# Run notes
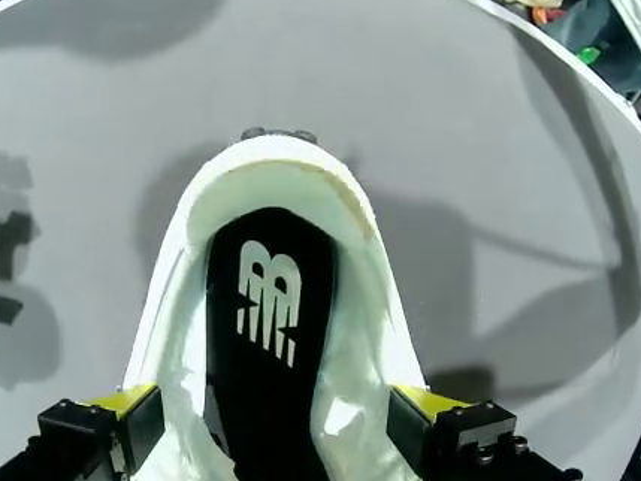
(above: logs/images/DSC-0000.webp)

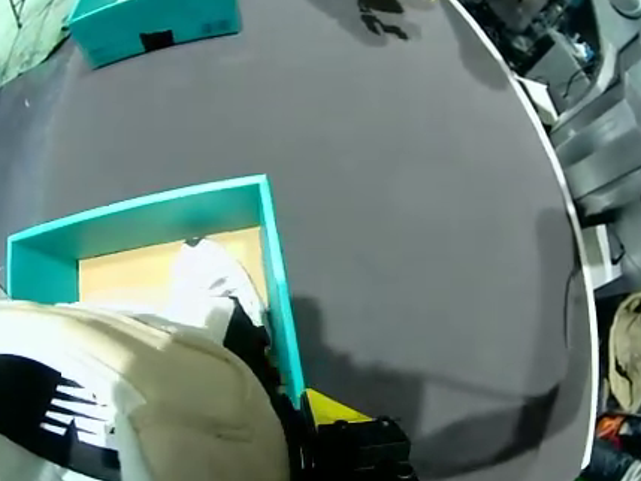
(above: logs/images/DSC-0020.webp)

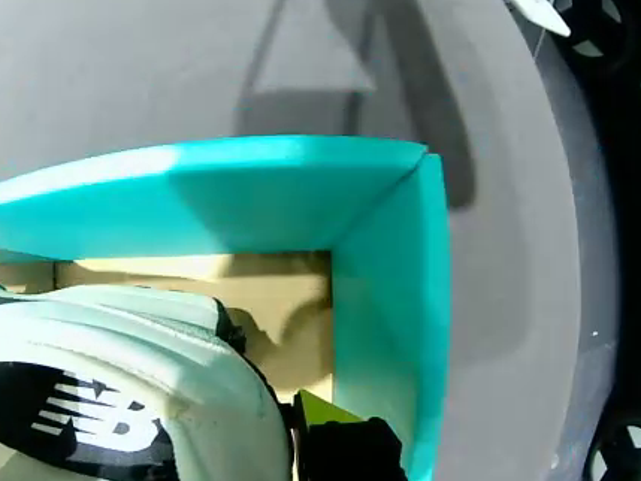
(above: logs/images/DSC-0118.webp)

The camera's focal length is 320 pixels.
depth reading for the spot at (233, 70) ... 22.3 centimeters
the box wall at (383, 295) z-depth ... 11.4 centimeters
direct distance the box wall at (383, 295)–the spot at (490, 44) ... 34.3 centimeters
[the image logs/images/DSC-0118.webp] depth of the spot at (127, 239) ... 13.9 centimeters
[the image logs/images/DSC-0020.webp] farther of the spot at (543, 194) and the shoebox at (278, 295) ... the spot at (543, 194)
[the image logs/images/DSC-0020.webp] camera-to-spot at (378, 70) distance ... 51.8 centimeters
